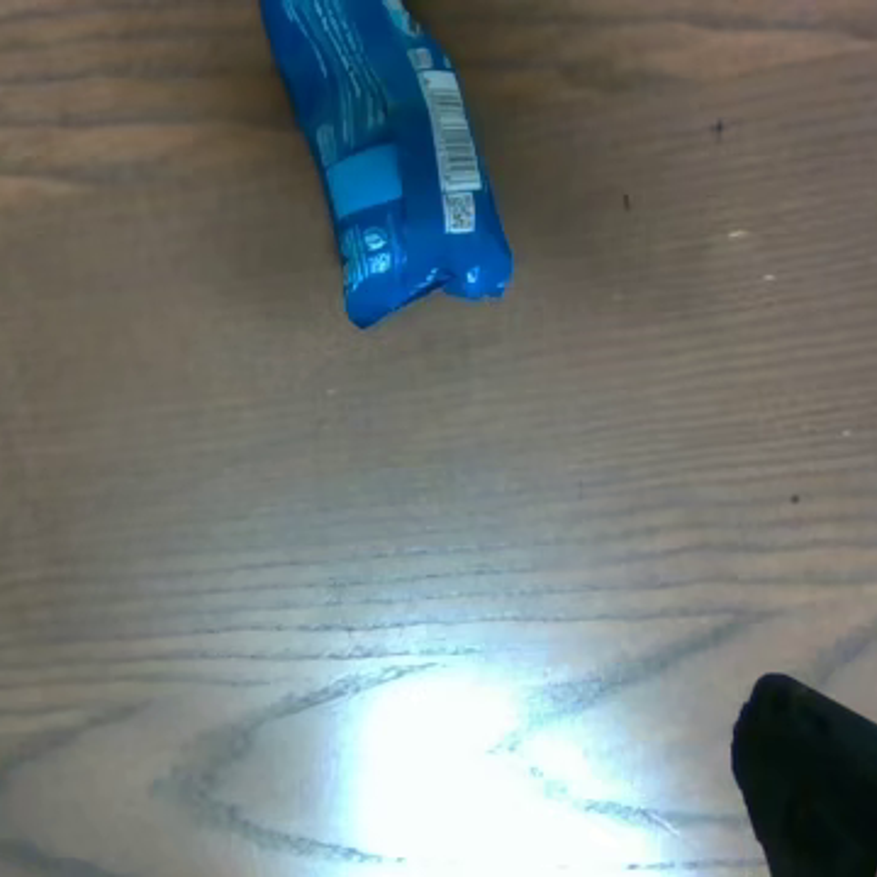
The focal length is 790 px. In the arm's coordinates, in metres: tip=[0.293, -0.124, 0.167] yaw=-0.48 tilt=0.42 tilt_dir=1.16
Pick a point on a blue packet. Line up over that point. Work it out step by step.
Blue packet: pixel (373, 86)
Spot straight below the gripper: (366, 521)
Error right in the picture ≈ 0.001 m
Error up in the picture ≈ 0.134 m
Picture right, in the arm's axes = (cos(yaw), sin(yaw)) = (cos(-0.48), sin(-0.48)) = (0.887, -0.462)
Picture up, in the arm's axes = (-sin(yaw), cos(yaw)) = (0.462, 0.887)
Move = error right × picture right + error up × picture up = 0.001 × (0.887, -0.462) + 0.134 × (0.462, 0.887) = (0.063, 0.118) m
Goal = tip + move = (0.293, -0.124) + (0.063, 0.118) = (0.356, -0.006) m
Length of the move = √(0.063² + 0.118²) = 0.134 m
Lined up before the move (within 0.02 m)? 0.134 ≥ 0.02, so no
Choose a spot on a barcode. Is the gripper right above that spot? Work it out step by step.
Barcode: pixel (442, 96)
Spot straight below the gripper: (366, 521)
Error right in the picture ≈ 0.022 m
Error up in the picture ≈ 0.131 m
Picture right, in the arm's axes = (cos(yaw), sin(yaw)) = (cos(-0.48), sin(-0.48)) = (0.887, -0.462)
Picture up, in the arm's axes = (-sin(yaw), cos(yaw)) = (0.462, 0.887)
Move = error right × picture right + error up × picture up = 0.022 × (0.887, -0.462) + 0.131 × (0.462, 0.887) = (0.080, 0.106) m
Goal = tip + move = (0.293, -0.124) + (0.080, 0.106) = (0.373, -0.018) m
Length of the move = √(0.080² + 0.106²) = 0.133 m
Lined up (within 0.02 m)? 0.133 ≥ 0.02, so no
